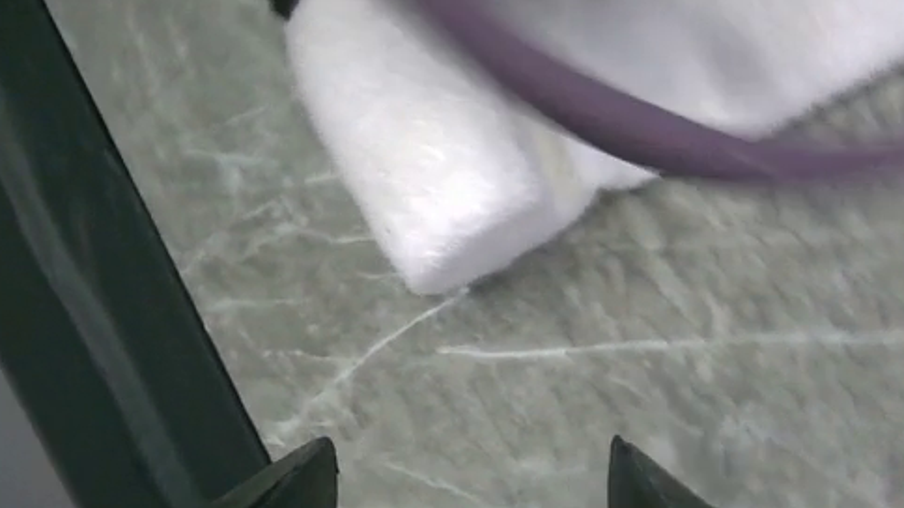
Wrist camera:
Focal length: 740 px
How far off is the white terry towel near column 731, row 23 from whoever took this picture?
0.281 m
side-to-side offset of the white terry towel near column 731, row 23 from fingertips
Right 0.095 m
